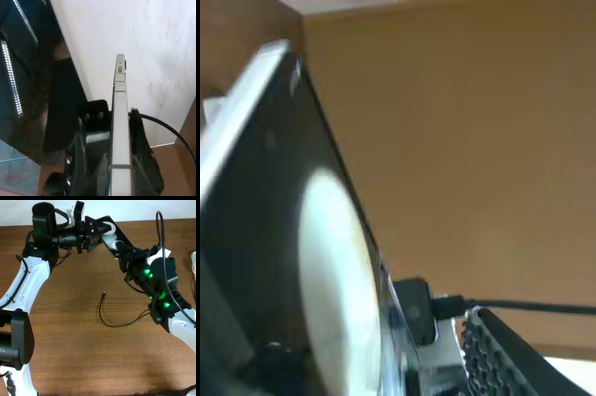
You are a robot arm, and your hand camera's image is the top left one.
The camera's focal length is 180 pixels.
**For the surface at 159,158 and the surface at 68,22, whose distance to the camera is larger?**
the surface at 159,158

**Is the surface at 6,130 or the surface at 172,81 the nearer one?**
the surface at 172,81

**Where along the depth axis is the surface at 194,105, counting from the camera in millimetres?**
approximately 620 millimeters

